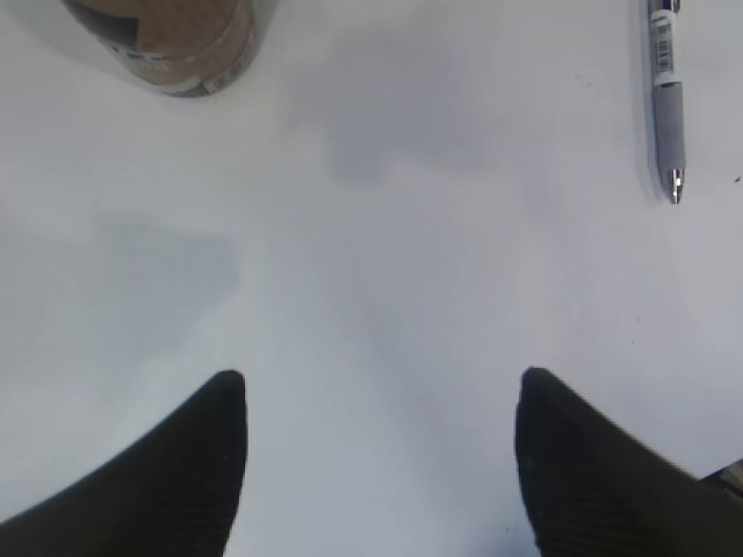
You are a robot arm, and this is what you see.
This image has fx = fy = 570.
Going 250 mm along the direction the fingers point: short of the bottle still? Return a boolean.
false

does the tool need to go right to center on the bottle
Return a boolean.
false

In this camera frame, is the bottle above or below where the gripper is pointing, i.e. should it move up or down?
Should be up.

